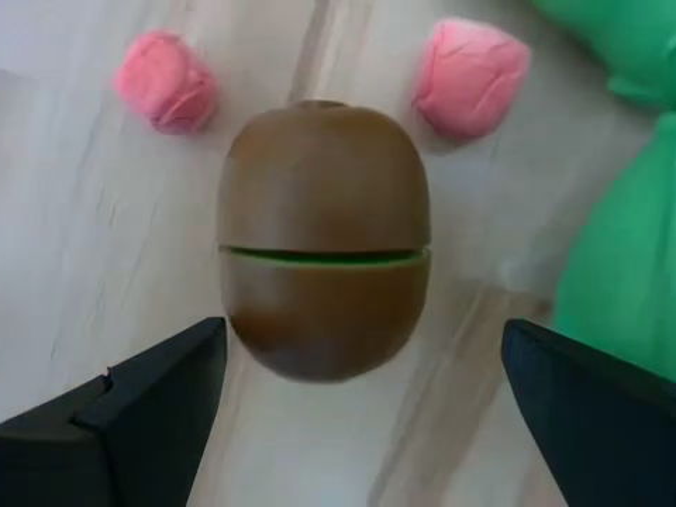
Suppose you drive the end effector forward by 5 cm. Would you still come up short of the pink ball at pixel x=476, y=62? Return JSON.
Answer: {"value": false}
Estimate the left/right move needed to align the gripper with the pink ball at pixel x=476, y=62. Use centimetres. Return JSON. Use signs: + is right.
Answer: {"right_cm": 2.9}
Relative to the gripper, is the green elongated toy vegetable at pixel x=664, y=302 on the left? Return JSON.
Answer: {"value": false}
